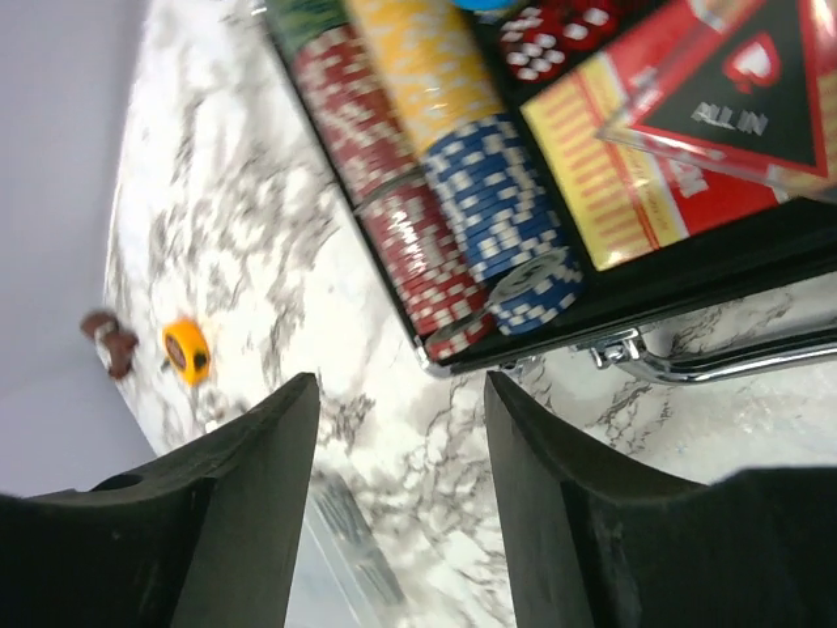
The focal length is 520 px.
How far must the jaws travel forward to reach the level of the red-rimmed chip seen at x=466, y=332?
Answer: Depth-wise, along the approach, the red-rimmed chip seen at x=466, y=332 lies in front of the fingers by 55 mm.
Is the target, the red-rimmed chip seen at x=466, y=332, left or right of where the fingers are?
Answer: In this image, the red-rimmed chip seen at x=466, y=332 sits on the gripper's right.
